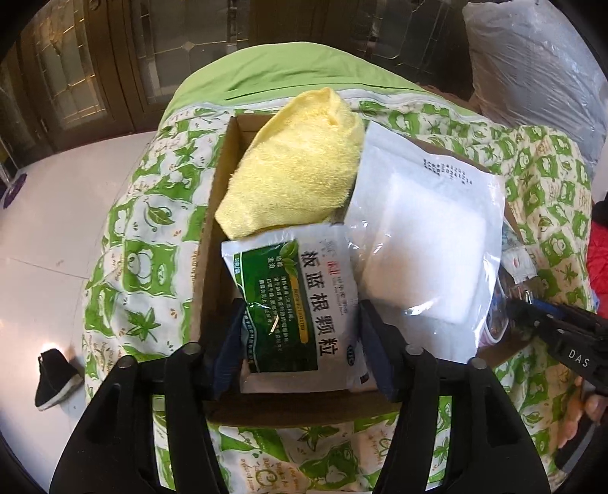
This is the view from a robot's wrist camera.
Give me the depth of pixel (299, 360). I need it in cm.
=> around 10.1 cm
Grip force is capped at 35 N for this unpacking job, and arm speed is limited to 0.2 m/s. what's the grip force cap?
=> 35 N
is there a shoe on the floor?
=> Yes, a dark shoe is on the floor at the left.
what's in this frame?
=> An open cardboard box on green-and-white patterned fabric holds a yellow cloth, a green-and-white packet and a clear bag with something white inside, with black gripper jaws in front.
